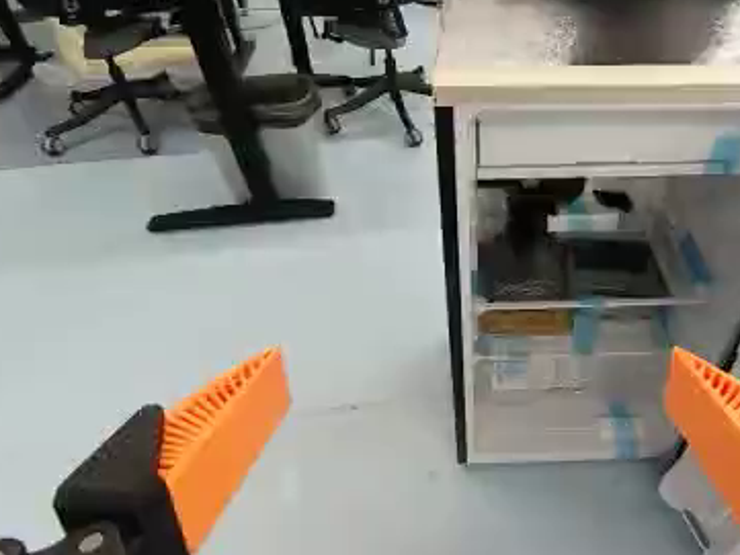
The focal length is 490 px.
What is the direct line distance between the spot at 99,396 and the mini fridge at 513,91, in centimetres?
106.8 cm

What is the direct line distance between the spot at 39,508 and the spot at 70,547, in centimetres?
105.5 cm

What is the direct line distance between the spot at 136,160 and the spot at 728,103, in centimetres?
196.8 cm

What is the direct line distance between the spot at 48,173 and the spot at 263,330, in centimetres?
121.5 cm

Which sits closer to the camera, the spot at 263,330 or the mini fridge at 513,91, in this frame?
The mini fridge at 513,91

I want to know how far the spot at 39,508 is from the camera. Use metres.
0.991 m

